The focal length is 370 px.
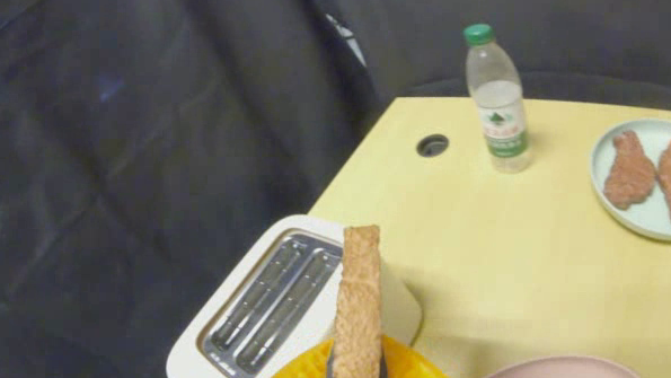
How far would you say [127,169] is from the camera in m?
0.556

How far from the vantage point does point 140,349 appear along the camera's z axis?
59.2 cm

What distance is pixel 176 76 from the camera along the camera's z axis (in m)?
0.579

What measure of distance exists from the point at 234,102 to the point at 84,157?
29.7cm

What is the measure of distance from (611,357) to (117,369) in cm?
80.3

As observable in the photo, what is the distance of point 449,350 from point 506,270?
0.120 metres

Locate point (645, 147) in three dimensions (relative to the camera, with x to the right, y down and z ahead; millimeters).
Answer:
(412, -69, 364)

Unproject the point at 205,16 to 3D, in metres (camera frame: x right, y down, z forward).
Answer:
(-0.244, -0.364, 0.583)

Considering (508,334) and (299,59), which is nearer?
(508,334)

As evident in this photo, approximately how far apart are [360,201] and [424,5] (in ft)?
1.412

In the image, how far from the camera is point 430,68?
0.709 metres

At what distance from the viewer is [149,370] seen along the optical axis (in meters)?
0.602

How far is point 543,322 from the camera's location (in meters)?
0.304

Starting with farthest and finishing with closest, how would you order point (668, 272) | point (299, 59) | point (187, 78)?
point (299, 59) > point (187, 78) > point (668, 272)

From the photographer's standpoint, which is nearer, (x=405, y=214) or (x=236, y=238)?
(x=405, y=214)

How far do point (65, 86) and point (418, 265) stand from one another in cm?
61.3

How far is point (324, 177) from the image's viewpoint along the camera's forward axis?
0.803m

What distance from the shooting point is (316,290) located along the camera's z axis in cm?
24.7

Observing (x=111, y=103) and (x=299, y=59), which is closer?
(x=111, y=103)

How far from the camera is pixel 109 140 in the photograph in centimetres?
52.8

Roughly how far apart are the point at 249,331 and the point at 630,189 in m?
0.431

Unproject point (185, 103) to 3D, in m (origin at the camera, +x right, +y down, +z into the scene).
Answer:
(-0.266, -0.174, 0.601)

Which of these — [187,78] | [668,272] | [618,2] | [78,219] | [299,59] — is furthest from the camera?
[299,59]
